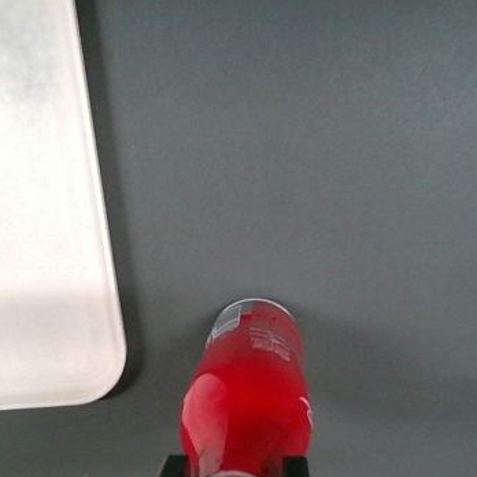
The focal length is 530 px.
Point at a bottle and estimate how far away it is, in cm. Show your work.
Position in the image: (247, 414)
Opposite edges: (185, 453), (304, 453)
Apparent size = 304 − 185 = 119 px
Actual size ≈ 3.9 cm
Distance from the camera = focal length × actual size ÷ apparent size = 530 × 3.9 ÷ 119 = 17.4 cm
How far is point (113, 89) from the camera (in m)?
0.284
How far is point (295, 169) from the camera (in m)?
0.292
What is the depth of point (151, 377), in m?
0.321
